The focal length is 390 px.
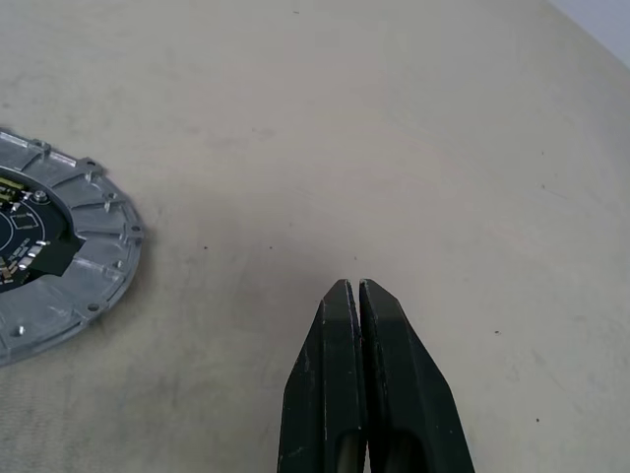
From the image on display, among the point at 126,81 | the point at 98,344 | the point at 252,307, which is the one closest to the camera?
the point at 98,344

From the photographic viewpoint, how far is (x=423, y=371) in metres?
0.07

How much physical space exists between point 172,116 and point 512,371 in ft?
0.62

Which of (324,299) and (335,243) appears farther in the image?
(335,243)

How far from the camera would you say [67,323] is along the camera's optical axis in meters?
0.11

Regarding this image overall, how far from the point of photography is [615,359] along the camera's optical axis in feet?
0.62

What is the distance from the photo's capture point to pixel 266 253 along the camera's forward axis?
0.16 meters

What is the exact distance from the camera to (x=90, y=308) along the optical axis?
4.48 inches

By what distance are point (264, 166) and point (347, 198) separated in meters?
0.04

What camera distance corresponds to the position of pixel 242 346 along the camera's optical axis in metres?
0.13

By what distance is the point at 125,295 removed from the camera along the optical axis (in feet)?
0.43

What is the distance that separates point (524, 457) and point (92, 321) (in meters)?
0.16

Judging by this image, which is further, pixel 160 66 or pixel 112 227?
pixel 160 66

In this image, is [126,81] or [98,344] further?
[126,81]

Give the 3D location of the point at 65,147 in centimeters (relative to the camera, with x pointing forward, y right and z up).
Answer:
(15.2, -9.7, 3.6)

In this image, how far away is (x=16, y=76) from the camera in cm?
16.2

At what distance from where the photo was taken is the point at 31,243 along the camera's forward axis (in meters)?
0.12

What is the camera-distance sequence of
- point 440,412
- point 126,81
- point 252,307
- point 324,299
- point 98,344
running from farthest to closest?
point 126,81, point 252,307, point 98,344, point 324,299, point 440,412

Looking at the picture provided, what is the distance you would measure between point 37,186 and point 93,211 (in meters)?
0.02

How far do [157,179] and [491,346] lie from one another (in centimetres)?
15.7

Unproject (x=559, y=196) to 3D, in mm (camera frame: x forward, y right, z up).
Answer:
(255, 166, 27)

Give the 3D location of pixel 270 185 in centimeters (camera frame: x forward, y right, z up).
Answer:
(17.8, -1.8, 2.3)

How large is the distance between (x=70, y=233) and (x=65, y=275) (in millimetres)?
17
